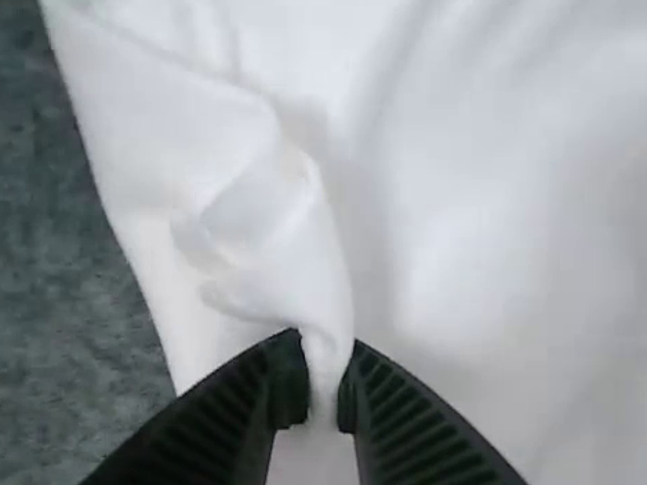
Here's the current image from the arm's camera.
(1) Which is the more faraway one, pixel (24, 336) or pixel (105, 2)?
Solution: Pixel (24, 336) is farther.
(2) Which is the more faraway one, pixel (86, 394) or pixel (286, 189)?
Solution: Pixel (86, 394) is farther.
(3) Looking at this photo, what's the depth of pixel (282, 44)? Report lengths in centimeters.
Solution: I'd say 11.6 cm.
